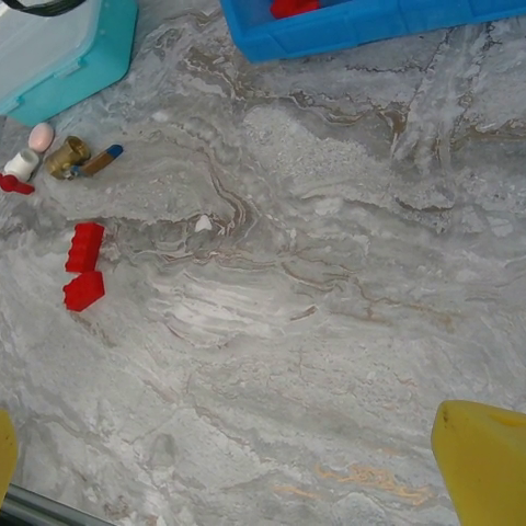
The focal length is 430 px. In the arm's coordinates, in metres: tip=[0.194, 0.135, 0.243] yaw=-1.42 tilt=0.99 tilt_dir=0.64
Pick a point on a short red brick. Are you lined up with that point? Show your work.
Short red brick: pixel (84, 290)
Spot straight below the gripper: (442, 428)
Gap right in the image: about -0.345 m
Gap up in the image: about 0.159 m
Image right, in the arm's axes = (cos(yaw), sin(yaw)) = (cos(-1.42), sin(-1.42)) = (0.150, -0.989)
Image up, in the arm's axes = (-sin(yaw), cos(yaw)) = (0.989, 0.150)
Move = gap right * image right + gap up * image up = -0.345 * (0.150, -0.989) + 0.159 * (0.989, 0.150) = (0.106, 0.365) m
New position = tip + move = (0.194, 0.135) + (0.106, 0.365) = (0.300, 0.500) m
Length of the move = sqrt(0.106^2 + 0.365^2) = 0.380 m
Lined up (within 0.02 m)? 0.380 >= 0.02, so no
